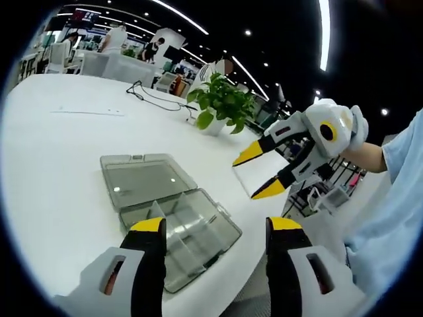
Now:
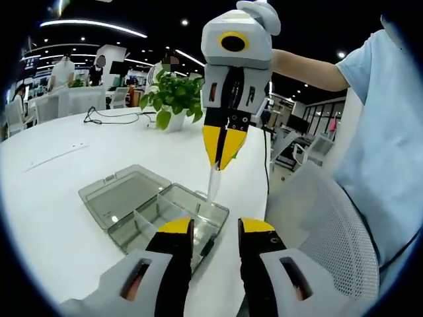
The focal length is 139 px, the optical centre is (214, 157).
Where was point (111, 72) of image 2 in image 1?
[165, 55]
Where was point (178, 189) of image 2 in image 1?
[202, 195]
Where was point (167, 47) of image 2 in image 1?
[224, 51]
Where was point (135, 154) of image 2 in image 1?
[167, 142]
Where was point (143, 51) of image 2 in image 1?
[200, 46]
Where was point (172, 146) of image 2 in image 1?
[204, 149]
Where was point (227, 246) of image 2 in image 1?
[226, 263]
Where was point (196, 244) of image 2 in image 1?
[199, 252]
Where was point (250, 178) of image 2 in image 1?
[266, 207]
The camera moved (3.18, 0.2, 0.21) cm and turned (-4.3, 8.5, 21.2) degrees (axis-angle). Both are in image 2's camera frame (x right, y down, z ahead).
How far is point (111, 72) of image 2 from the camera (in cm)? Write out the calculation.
Match in image 1: (165, 55)
Lens distortion: too large to triangulate
Depth ≈ 228.8 cm
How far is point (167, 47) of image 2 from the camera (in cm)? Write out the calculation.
Match in image 1: (224, 51)
Lens distortion: too large to triangulate
Depth ≈ 368.9 cm
